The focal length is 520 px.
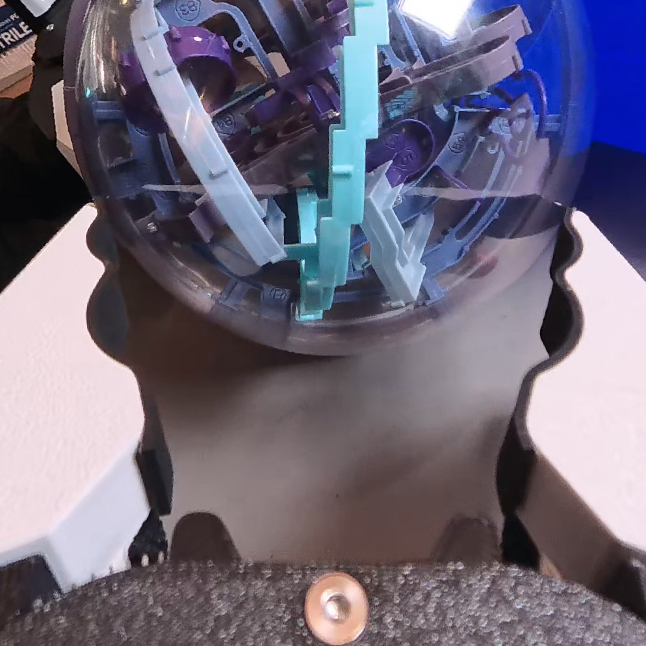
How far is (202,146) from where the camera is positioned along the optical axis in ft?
0.369

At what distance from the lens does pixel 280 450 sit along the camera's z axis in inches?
8.03

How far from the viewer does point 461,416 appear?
181mm

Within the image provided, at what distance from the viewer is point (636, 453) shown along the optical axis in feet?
0.230

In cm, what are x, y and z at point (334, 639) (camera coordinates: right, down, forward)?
(0.1, 2.8, 5.4)

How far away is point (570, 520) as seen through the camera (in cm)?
6.9

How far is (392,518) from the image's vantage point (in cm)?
17.2

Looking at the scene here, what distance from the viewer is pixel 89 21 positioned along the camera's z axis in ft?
0.406

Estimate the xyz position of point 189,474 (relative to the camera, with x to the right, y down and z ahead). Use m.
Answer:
(-0.051, 0.054, 0.215)

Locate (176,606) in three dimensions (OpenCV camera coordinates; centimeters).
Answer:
(-1.4, 2.6, 5.5)

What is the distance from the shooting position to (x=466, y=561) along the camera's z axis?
0.201 ft

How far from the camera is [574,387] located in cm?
7.8
